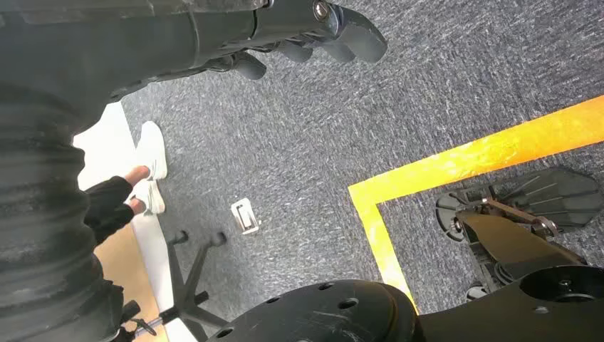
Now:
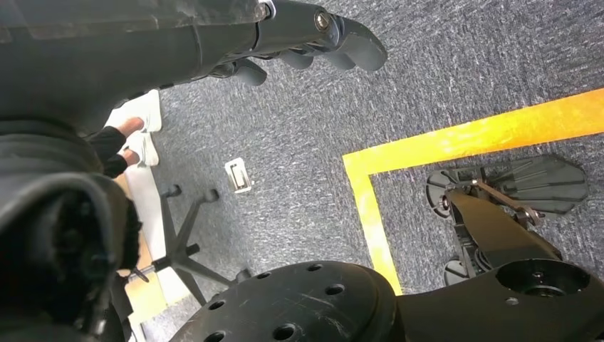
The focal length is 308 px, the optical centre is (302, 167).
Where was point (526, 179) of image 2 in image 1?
[538, 194]
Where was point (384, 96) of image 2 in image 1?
[384, 124]
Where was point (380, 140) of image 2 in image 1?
[384, 168]
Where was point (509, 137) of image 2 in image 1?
[513, 153]
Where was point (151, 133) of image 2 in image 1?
[157, 181]
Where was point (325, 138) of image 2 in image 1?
[329, 171]
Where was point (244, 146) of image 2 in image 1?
[249, 186]
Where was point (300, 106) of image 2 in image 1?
[302, 142]
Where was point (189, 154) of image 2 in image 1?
[195, 199]
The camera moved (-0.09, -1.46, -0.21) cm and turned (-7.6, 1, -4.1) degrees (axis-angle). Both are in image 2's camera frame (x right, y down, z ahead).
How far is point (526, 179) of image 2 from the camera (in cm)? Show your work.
Match in image 1: (538, 194)
Lens distortion: small
Corrected for the turn = (538, 194) rotated by (7.6, -1, 4.1) degrees = (527, 169)
Disparity in y = 169 - 179 = -10 px
Pixels from centre = 169 - 167 = 2 px
Depth = (focal length * move down - pixels from centre * move ahead) / disparity = (308 * (-1.46) - 2 * (-0.21)) / (-10) = (-449.68 - (-0.42)) / (-10) = -449.26 / (-10) = 44.9 cm
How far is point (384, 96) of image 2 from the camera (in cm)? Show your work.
Match in image 1: (384, 124)
Lens distortion: small
Corrected for the turn = (384, 124) rotated by (7.6, -1, 4.1) degrees = (385, 88)
Disparity in y = 88 - 96 = -8 px, too small to triangulate
Depth by eye ≈ 58.5 cm
